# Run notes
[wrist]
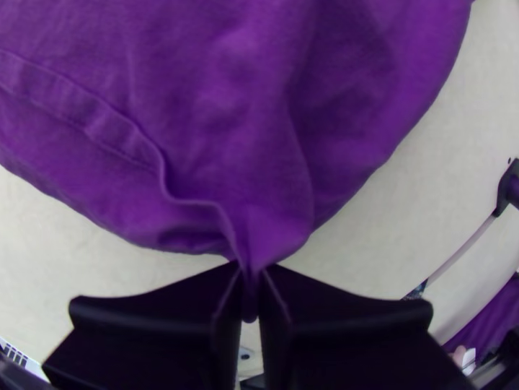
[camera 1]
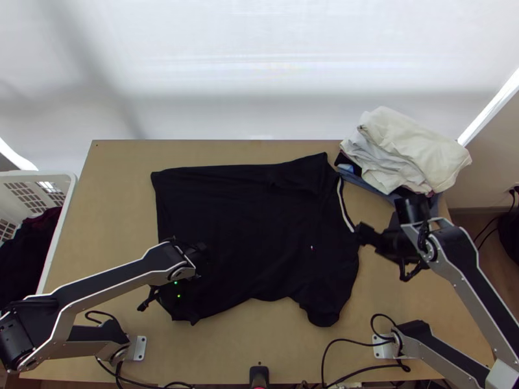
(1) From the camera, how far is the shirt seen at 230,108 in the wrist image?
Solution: The camera is separated from the shirt seen at 230,108 in the wrist image by 3.5 in.
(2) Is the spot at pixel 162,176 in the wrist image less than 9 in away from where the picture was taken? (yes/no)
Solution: Yes
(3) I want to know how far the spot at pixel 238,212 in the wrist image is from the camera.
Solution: Measured from the camera, the spot at pixel 238,212 in the wrist image is 4.1 in away.
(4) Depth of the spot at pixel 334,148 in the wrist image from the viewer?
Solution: The spot at pixel 334,148 in the wrist image is at a depth of 4.1 in.
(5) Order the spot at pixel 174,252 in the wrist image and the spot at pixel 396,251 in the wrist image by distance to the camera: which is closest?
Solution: Looking at the spot at pixel 174,252 in the wrist image and the spot at pixel 396,251 in the wrist image, what sits nearer the lens is the spot at pixel 174,252 in the wrist image.
